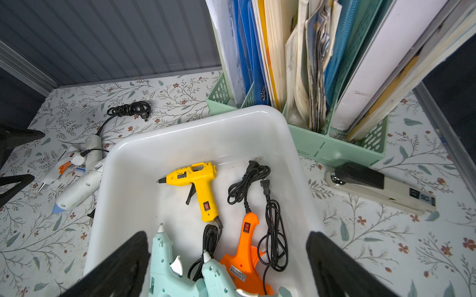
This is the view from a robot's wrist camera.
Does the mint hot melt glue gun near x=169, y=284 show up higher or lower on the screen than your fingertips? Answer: In the image, the mint hot melt glue gun near x=169, y=284 appears lower than the fingertips.
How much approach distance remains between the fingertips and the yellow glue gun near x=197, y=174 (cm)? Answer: About 22.2 centimeters.
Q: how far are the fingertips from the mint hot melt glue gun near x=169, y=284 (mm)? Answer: 248 millimeters.
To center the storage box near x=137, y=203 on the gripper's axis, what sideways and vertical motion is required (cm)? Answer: Aligning the claw with the storage box near x=137, y=203 in the tool frame takes 17.7 centimeters left and 14.4 centimeters down.
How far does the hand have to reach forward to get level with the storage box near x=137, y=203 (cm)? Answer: 17.2 centimeters from the fingertips.
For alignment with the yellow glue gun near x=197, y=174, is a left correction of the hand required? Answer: yes
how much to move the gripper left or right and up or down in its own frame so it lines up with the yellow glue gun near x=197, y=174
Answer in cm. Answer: Move the gripper 7.2 centimeters left and 11.7 centimeters down.
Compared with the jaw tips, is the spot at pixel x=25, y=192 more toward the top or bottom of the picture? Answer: The spot at pixel x=25, y=192 is closer to the top edge than the jaw tips.
